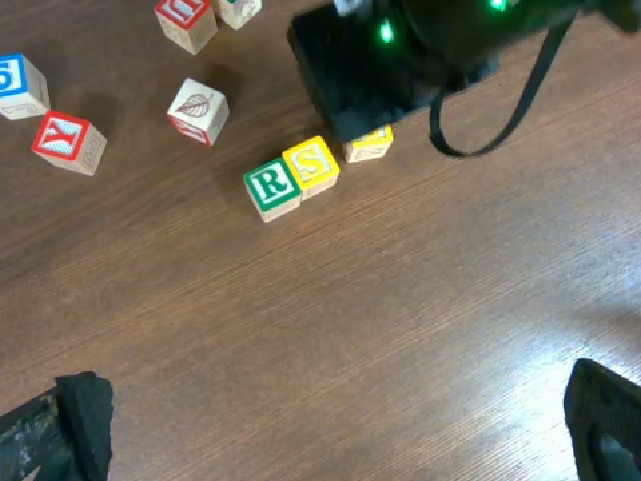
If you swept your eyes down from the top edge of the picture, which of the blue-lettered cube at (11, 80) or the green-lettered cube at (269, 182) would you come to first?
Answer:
the blue-lettered cube
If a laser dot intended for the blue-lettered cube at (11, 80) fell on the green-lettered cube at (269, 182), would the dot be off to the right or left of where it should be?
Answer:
right
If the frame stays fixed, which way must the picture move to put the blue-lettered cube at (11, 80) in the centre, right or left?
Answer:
right
